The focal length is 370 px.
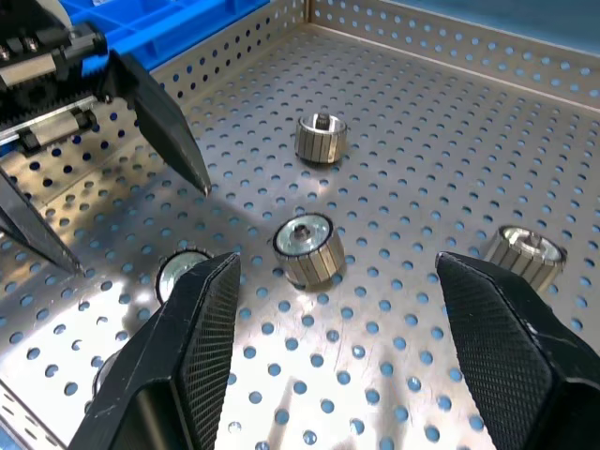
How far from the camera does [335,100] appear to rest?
317mm

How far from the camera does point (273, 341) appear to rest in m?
0.18

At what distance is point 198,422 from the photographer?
2.55 inches

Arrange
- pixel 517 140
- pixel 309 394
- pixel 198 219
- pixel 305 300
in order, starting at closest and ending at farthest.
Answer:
pixel 309 394
pixel 305 300
pixel 198 219
pixel 517 140

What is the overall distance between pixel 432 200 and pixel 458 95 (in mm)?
137

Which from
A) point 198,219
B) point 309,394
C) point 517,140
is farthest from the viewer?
point 517,140

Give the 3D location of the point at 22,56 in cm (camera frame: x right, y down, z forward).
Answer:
(-10.1, -6.3, 13.4)

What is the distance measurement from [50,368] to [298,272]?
0.424 feet

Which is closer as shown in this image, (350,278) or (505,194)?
(350,278)

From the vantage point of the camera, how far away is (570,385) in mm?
56

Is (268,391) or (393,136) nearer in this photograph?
(268,391)

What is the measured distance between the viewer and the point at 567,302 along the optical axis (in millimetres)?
197

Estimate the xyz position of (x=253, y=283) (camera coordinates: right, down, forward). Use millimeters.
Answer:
(-23, 31, 205)

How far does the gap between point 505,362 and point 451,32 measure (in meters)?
0.36

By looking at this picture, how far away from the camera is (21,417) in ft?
0.49

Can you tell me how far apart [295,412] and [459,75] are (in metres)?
0.33

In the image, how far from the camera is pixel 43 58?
0.14 metres

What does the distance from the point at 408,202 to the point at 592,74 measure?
0.22m

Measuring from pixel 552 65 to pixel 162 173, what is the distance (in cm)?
34.0

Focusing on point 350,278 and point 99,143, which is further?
point 99,143

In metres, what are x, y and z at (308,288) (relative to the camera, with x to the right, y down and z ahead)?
(0.007, 0.033, 0.203)

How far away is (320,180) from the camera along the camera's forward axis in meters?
0.26

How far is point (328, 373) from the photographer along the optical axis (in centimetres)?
17.5
